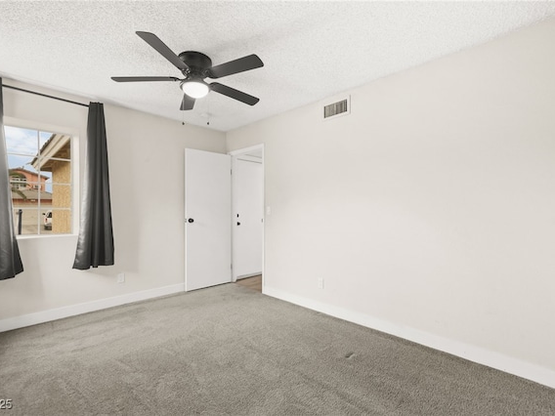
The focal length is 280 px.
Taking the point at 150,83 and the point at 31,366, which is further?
the point at 150,83

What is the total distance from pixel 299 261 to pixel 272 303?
0.65 metres

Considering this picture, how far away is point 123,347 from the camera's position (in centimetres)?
248

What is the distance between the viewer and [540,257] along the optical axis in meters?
2.08

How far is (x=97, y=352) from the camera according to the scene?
2390 mm

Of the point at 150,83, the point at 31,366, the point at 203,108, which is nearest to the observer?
the point at 31,366

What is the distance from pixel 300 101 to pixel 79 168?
277 centimetres

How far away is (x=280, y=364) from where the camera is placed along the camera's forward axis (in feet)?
7.35

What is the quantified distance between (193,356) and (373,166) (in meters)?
2.46

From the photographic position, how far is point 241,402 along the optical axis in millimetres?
1801

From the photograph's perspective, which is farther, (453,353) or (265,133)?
(265,133)

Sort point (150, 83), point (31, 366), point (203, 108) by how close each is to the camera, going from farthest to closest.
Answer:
1. point (203, 108)
2. point (150, 83)
3. point (31, 366)

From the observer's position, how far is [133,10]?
1.87m

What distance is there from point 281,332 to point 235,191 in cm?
259

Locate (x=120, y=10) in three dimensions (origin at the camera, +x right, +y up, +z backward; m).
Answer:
(-1.05, 1.32, -1.87)

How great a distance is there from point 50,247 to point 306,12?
135 inches

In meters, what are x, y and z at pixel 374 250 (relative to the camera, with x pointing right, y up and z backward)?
(1.00, -0.44, -2.97)

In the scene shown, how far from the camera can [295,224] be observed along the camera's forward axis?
3.74 metres

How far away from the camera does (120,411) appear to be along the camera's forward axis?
169cm

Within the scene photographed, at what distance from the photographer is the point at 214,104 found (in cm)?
355

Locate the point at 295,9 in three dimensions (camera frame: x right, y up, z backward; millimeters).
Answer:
(118, 1318, -1888)

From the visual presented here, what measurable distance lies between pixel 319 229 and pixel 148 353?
217 cm
